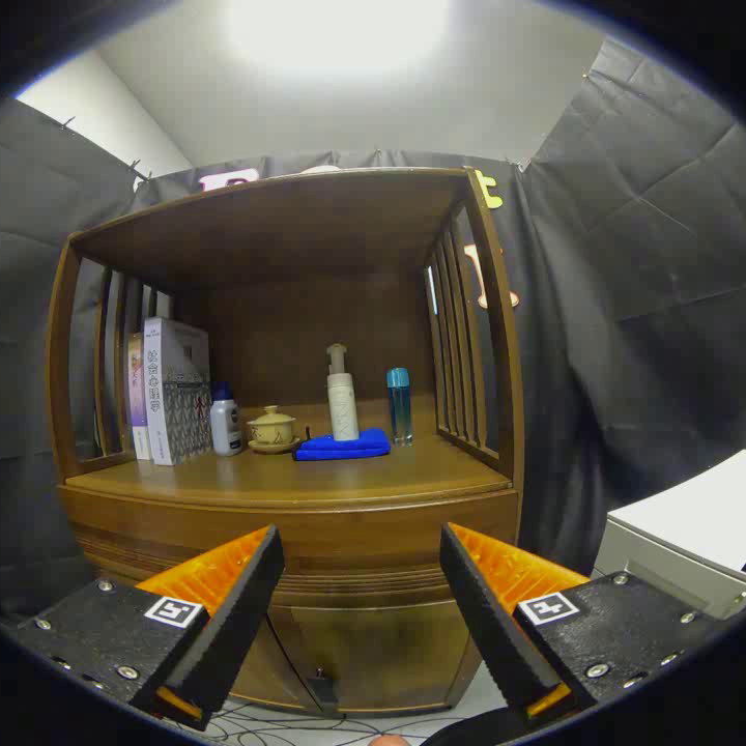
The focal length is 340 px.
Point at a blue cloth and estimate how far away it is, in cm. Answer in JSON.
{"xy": [323, 449], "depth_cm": 48.2}
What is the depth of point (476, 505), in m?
0.282
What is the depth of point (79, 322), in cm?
81.1
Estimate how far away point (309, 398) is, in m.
0.653
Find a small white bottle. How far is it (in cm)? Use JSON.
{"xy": [227, 436], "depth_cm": 52.4}
